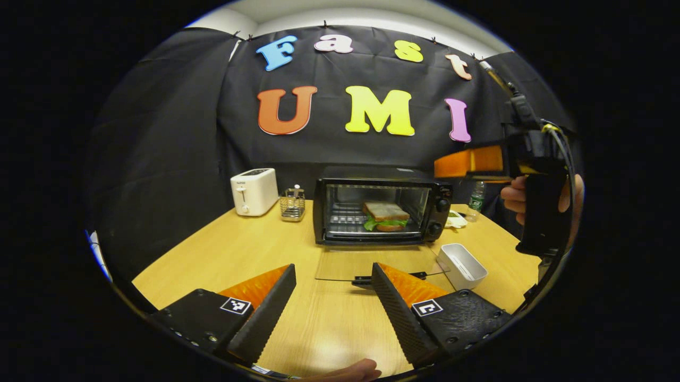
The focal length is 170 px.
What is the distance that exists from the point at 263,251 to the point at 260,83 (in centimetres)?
89.2

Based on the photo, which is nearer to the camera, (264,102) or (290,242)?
(290,242)

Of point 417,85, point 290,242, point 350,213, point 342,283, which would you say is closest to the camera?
point 342,283

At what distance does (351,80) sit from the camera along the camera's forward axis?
636 mm

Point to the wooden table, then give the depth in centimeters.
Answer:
[223,254], 31.5 centimeters

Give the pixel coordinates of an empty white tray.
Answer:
[461,265]

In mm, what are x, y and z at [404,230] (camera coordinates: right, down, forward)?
(165, 100, 388)

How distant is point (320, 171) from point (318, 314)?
63.2 cm

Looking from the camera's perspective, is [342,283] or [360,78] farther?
[360,78]

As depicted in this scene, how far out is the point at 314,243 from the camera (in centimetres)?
40.0

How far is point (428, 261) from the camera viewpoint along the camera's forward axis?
0.316 meters

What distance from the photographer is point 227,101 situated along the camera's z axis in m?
0.607

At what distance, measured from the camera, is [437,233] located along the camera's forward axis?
0.349 m

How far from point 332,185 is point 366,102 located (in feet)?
1.886

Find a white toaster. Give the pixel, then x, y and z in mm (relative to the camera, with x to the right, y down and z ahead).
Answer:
(254, 191), at (-268, -14, 499)

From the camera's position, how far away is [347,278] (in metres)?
0.284

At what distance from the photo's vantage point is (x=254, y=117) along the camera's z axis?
677 mm

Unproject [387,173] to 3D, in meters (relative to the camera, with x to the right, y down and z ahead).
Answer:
(0.127, -0.064, 0.421)

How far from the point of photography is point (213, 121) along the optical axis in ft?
2.006

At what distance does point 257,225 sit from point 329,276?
30.0 cm

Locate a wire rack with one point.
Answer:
[292,203]
